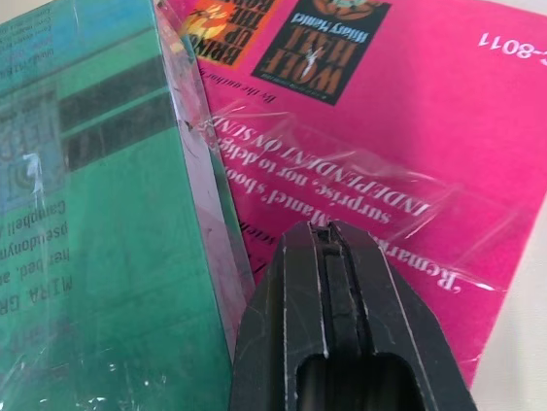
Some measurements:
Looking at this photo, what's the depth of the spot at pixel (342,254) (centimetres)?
7.6 cm
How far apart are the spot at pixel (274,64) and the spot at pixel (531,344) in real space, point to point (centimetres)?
11.9 cm
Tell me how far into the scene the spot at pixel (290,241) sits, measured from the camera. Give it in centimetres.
7.9 cm
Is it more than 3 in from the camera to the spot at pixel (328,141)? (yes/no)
yes
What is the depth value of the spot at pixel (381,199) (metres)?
0.112 m
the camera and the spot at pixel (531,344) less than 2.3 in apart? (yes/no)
no
